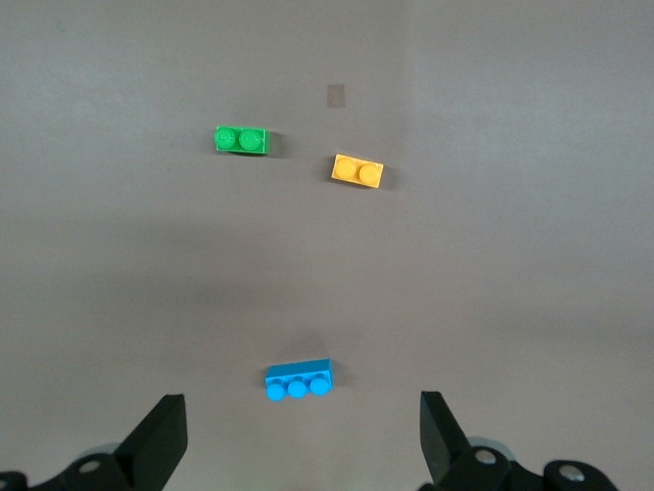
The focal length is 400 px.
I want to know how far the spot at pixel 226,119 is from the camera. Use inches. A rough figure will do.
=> 21 inches
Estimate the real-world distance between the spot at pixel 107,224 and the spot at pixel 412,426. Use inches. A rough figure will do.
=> 22 inches
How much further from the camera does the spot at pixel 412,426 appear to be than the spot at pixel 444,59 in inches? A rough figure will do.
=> 4 inches
